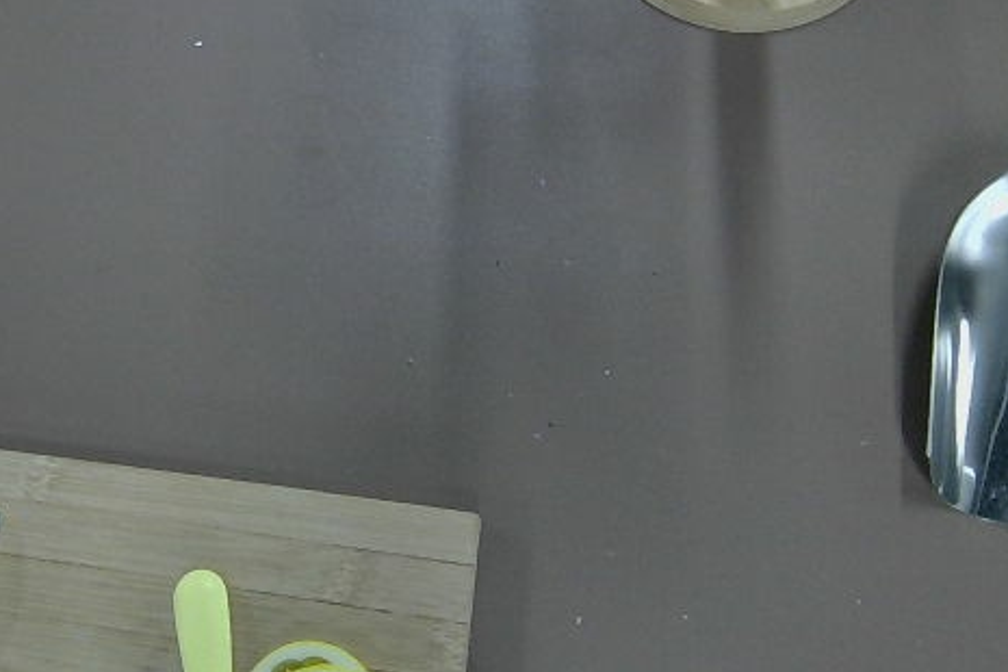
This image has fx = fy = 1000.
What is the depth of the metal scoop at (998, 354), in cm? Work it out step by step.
True span ≈ 13.8 cm
Edges: (998, 181), (998, 521)
Span in pixels = 521 − 181 = 340 px
Distance = focal length × true span ÷ span in pixels = 1000 × 13.8 ÷ 340 = 40.6 cm
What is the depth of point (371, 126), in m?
0.478
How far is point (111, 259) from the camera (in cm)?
46.9
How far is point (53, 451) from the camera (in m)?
0.445
